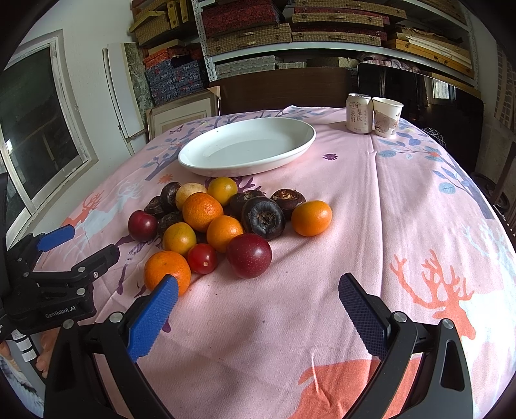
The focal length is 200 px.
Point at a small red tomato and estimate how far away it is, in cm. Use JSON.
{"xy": [202, 258], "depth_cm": 17.0}
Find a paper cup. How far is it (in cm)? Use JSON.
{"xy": [387, 116], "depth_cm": 31.5}
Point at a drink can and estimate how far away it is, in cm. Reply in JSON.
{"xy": [358, 113], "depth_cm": 35.1}
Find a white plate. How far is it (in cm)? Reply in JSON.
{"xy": [246, 147], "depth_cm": 38.1}
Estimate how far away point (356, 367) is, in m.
0.095
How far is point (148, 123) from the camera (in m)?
1.264
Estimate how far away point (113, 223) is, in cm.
27.7
